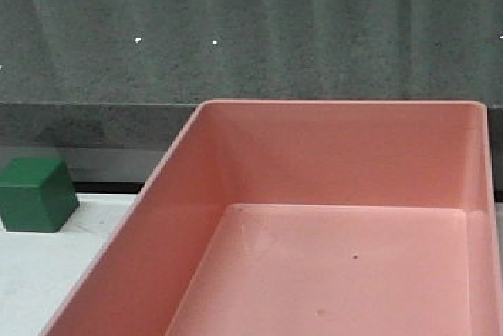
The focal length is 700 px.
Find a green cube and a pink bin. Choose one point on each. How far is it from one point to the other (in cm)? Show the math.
Green cube: pixel (31, 190), depth: about 60.9 cm
Pink bin: pixel (300, 237), depth: about 60.5 cm
Gap across the image: about 23.5 cm
Depth gap = 60.9 - 60.5 = 0.4 cm
Straight-line distance = sqrt(gap across the image^2 + depth gap^2) = sqrt(23.5^2 + 0.4^2) = 23.5 cm
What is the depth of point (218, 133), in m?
0.611
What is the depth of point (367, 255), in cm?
58.1
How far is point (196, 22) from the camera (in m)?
0.786
